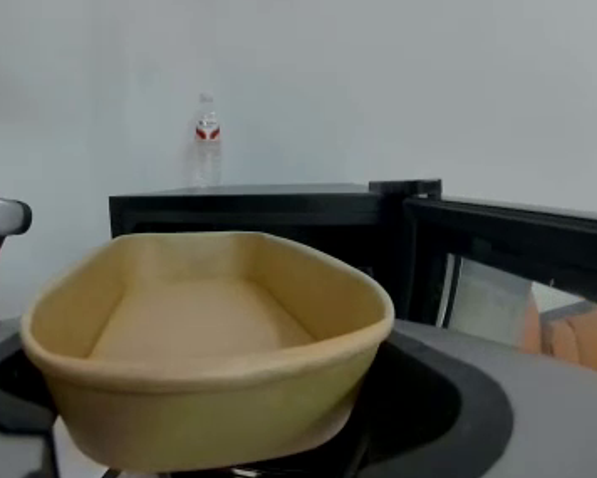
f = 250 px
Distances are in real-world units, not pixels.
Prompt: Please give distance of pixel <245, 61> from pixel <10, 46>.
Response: 56.7 centimetres

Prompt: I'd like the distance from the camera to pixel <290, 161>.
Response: 59.5 centimetres

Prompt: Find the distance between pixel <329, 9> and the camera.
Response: 49.6 centimetres

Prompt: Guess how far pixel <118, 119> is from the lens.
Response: 54.6 centimetres

